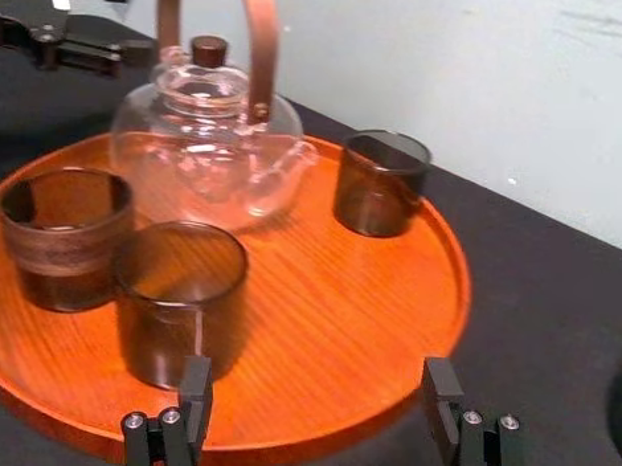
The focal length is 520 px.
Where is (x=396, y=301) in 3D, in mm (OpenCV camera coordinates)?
(54, 43, 335)

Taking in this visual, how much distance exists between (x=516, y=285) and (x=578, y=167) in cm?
13.9

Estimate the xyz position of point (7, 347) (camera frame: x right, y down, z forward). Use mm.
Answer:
(-157, 59, 266)

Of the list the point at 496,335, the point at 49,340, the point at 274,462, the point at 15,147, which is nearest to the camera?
the point at 274,462

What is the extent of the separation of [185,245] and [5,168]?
23.2 cm

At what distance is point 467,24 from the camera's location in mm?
455

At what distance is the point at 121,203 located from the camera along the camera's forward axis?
1.003 ft

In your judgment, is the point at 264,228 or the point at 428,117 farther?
the point at 428,117

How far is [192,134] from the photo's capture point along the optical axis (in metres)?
0.33

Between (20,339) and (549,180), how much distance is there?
42.1cm

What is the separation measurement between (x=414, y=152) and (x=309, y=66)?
24.9 cm

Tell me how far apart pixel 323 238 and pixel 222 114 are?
0.12m

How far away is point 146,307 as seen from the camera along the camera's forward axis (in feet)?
0.75

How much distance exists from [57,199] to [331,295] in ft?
0.59

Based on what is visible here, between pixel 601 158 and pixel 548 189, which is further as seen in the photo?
pixel 548 189

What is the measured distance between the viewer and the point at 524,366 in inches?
12.10

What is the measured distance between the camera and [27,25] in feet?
1.06

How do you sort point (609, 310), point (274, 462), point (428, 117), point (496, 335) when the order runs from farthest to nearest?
1. point (428, 117)
2. point (609, 310)
3. point (496, 335)
4. point (274, 462)

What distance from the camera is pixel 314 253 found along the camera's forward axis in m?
0.37

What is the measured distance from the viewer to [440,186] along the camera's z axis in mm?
484

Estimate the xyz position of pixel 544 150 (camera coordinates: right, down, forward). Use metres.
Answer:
(0.202, -0.072, 0.452)

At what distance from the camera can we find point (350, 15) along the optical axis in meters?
0.53

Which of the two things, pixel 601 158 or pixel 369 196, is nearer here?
pixel 369 196
